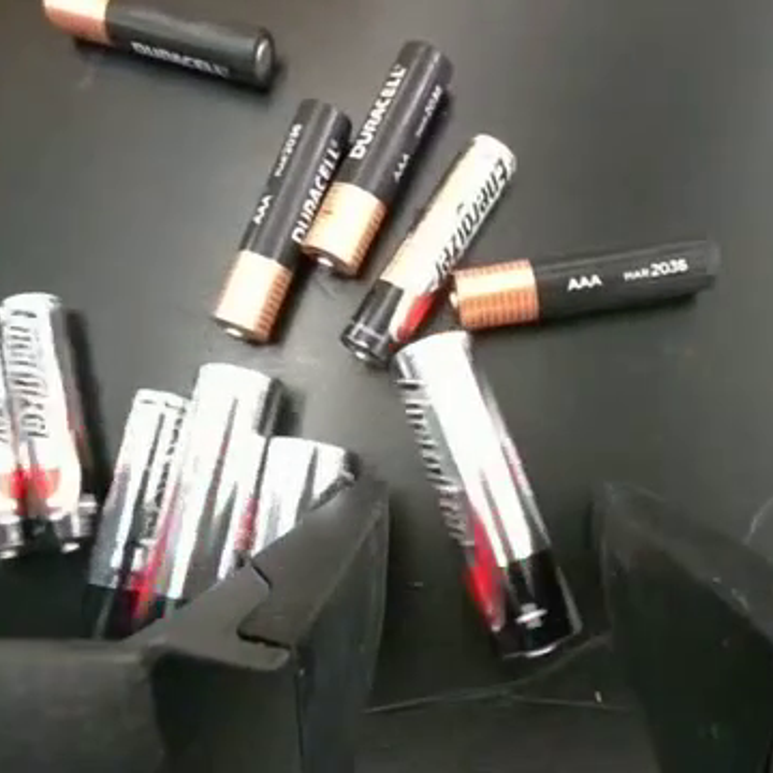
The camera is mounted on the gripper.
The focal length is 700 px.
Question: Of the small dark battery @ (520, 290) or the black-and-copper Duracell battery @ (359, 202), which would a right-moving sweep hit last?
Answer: the small dark battery

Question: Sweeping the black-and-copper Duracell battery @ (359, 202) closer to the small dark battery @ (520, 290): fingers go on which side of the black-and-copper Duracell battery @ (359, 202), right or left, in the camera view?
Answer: left

